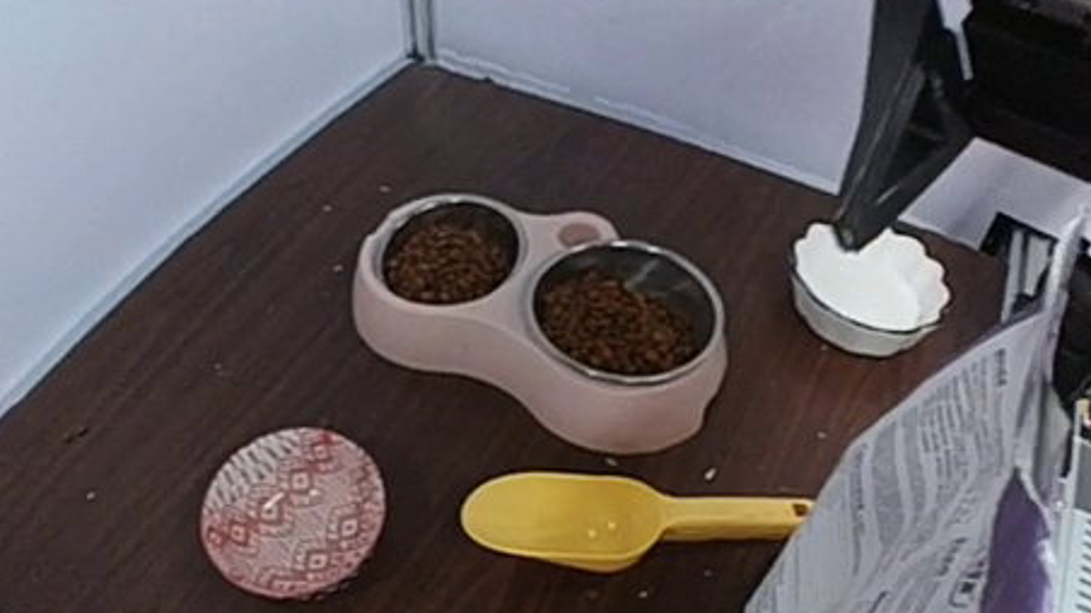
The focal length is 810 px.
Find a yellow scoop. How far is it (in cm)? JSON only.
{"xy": [578, 520], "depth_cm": 48.4}
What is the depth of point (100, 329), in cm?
59.7
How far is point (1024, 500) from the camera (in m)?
0.194
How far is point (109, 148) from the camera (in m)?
0.579
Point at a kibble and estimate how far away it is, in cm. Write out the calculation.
Location: (599, 319)
Edge pixels: (546, 294), (684, 363)
Span in the image = sqrt((684 - 546)**2 + (363 - 294)**2) = 154 px
True span ~ 11.1 cm
Depth = focal length * true span / span in the image = 810 * 11.1 / 154 = 58.4 cm
